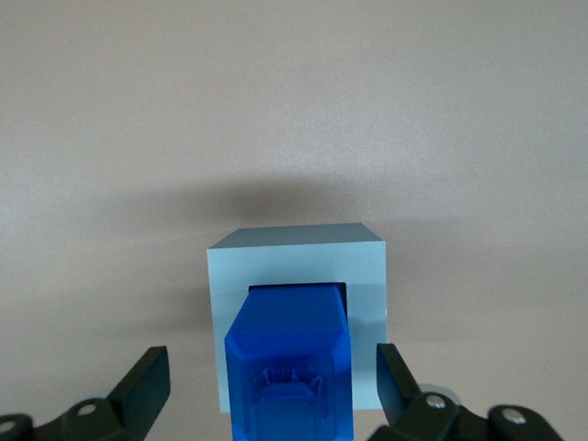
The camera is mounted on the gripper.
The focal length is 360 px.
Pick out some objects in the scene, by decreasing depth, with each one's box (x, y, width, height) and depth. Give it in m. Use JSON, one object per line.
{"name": "light blue square box", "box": [208, 223, 179, 190], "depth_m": 0.178}
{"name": "blue plastic plug", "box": [225, 284, 128, 157], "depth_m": 0.129}

